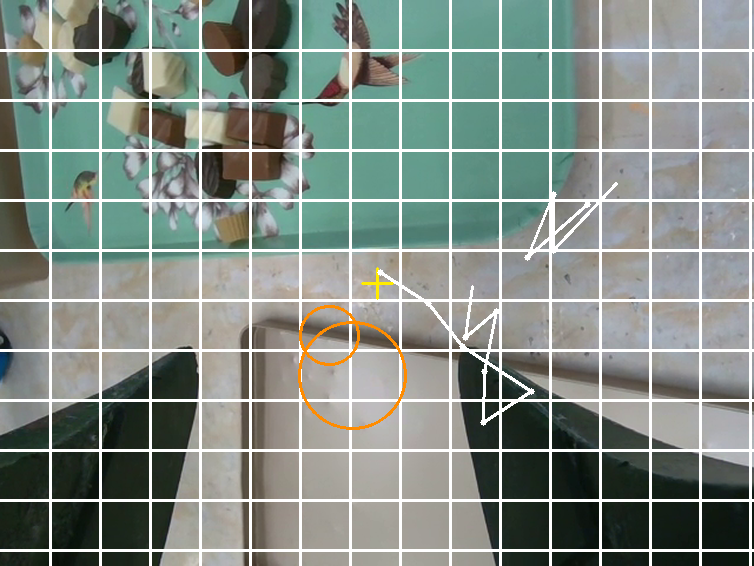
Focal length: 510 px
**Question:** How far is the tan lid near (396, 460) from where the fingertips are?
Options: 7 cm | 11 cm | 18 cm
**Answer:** 18 cm

